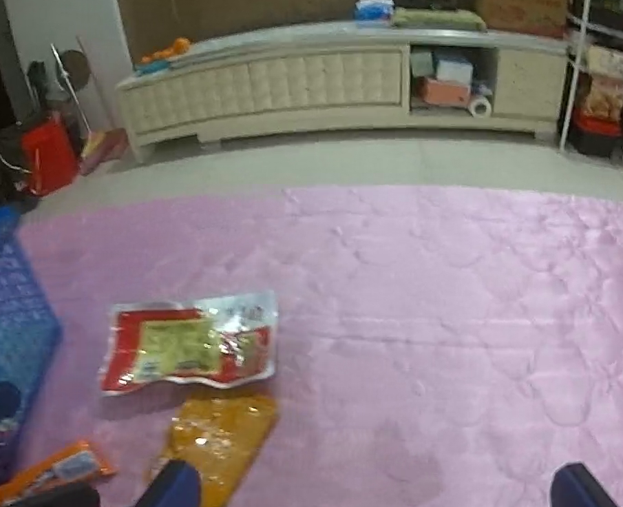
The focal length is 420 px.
Relative to the yellow-orange pouch at (222, 448), how far back does the red bucket at (47, 155) sit? Reply in plain English.
=> It's 136.5 cm farther away.
Relative to the orange stick packet at (50, 475), how far back does the metal shelf rack at (574, 80) sit? Reply in plain English.
=> It's 97.9 cm farther away.
Relative to the pink quilted mat at (510, 358), how far back does the spot at pixel (577, 236) sit? Reply in plain English.
=> It's 8.3 cm farther away.
If I'm looking through this camera, how far away is the spot at pixel (429, 373)? Reply in plain English.
=> 25.0 cm or so.
From the camera, how far is the long cream cabinet at (305, 83)? Reply in plain English.
=> 141.2 cm or so.
From this vantage point, how far off is the spot at pixel (529, 133)? Reply in plain English.
=> 144.3 cm or so.
Camera-to-spot at pixel (462, 361) range? Reply in plain English.
=> Depth: 25.2 cm.
How far off is the spot at pixel (500, 72) from whoever took this picture? Reply in plain English.
=> 127.6 cm from the camera.
